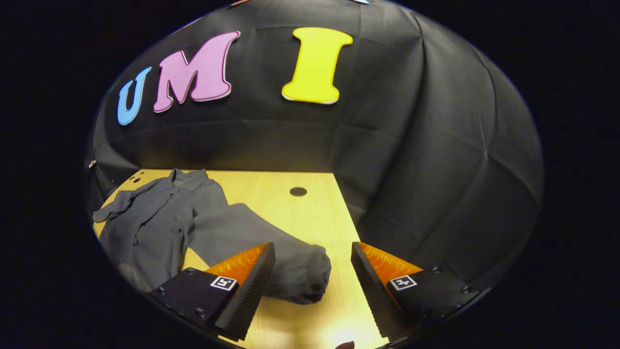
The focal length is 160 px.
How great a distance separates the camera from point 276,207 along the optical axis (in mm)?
390

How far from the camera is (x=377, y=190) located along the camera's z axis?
1.811 ft

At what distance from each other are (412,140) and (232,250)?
0.60 m

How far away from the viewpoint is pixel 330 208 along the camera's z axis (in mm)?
396

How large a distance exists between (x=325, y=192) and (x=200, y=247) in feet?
1.25

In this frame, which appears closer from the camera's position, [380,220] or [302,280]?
[302,280]

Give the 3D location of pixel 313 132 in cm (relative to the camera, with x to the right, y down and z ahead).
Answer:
(0.9, -16.8, 47.7)

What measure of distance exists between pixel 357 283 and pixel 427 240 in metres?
0.29

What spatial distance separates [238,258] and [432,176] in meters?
0.48

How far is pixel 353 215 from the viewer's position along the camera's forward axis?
0.63 meters

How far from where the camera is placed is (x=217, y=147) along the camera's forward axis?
0.48m

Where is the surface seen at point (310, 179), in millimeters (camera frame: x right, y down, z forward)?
(-1, 4, 536)

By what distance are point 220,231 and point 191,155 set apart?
1.373 feet

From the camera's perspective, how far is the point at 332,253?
26.6 cm

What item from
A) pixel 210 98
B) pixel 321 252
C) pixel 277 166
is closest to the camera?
pixel 321 252

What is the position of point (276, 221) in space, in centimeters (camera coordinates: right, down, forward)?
(-8.0, 11.4, 34.2)

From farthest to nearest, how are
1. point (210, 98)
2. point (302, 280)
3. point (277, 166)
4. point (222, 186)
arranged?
point (277, 166), point (222, 186), point (210, 98), point (302, 280)

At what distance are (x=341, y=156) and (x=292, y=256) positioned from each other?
41.6 centimetres

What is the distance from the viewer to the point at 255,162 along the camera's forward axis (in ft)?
1.76

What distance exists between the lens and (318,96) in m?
0.39

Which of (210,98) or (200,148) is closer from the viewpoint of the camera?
(210,98)

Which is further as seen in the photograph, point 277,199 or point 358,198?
point 358,198

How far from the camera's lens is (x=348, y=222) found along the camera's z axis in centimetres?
35.0
